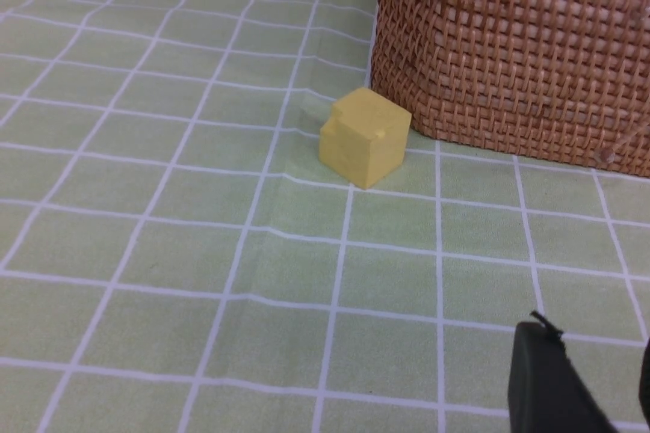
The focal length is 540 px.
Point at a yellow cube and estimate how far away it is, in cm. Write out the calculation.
Position in the image: (363, 135)
Endpoints: (342, 176), (387, 99)
Span in the image = sqrt((387 - 342)^2 + (176 - 99)^2) = 89 px
Real span ≈ 4.8 cm
Depth = focal length * real span / span in the image = 540 * 4.8 / 89 = 29.1 cm
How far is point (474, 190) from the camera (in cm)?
30.9
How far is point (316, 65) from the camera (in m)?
0.371
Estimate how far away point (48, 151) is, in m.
0.286
